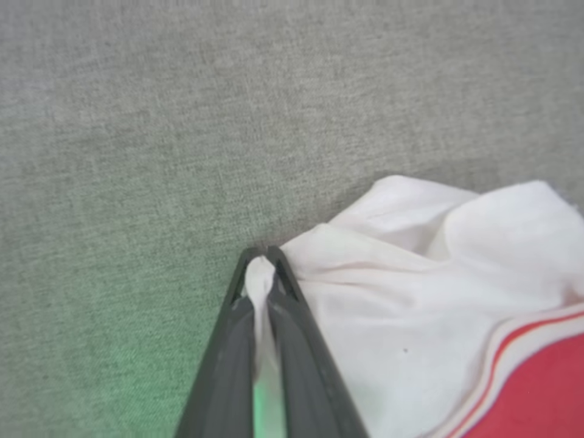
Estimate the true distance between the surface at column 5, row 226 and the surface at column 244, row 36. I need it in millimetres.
113 mm.
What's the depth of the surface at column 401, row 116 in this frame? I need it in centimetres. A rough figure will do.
12 cm.
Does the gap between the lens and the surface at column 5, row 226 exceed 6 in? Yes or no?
No.
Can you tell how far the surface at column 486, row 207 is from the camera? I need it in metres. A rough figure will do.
0.12 m.
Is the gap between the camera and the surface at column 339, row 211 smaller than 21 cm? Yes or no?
Yes.
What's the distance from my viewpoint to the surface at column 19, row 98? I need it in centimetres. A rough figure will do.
10 cm.
